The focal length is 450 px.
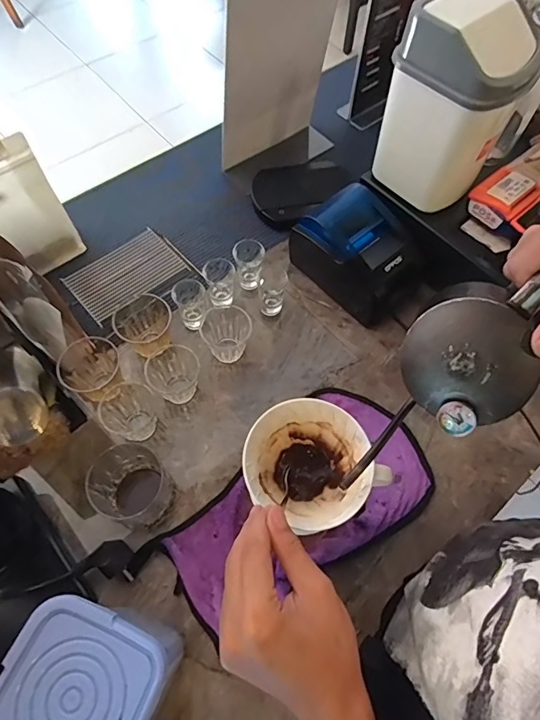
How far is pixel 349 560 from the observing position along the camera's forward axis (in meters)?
0.52

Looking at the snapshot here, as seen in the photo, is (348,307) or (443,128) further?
(348,307)

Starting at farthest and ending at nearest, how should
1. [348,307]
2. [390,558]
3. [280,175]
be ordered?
[280,175] > [348,307] > [390,558]

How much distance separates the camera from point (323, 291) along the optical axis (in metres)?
0.70

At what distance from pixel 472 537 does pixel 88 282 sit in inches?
22.20

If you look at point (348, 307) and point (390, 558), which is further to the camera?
point (348, 307)

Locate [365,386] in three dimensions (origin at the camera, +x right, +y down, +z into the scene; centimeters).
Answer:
(13.3, 3.6, 62.9)

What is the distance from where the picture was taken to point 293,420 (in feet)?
1.41

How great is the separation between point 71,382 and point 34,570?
0.720 ft

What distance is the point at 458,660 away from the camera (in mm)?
281

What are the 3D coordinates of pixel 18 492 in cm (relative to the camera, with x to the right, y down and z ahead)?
(-30.0, 15.9, 53.9)

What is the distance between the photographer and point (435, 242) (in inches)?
24.86

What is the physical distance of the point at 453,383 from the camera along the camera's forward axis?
1.008 ft

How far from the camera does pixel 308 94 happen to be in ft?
2.65

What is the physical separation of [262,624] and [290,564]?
0.05 m

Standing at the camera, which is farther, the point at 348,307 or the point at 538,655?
the point at 348,307

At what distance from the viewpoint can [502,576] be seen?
0.31 m

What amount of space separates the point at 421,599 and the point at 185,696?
0.905ft

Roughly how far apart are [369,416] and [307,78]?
1.919 ft

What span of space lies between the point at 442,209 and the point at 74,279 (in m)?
0.53

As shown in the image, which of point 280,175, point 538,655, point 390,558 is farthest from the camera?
point 280,175

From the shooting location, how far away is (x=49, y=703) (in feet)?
1.01

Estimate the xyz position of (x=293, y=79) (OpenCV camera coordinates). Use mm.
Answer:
(39, -461, 742)
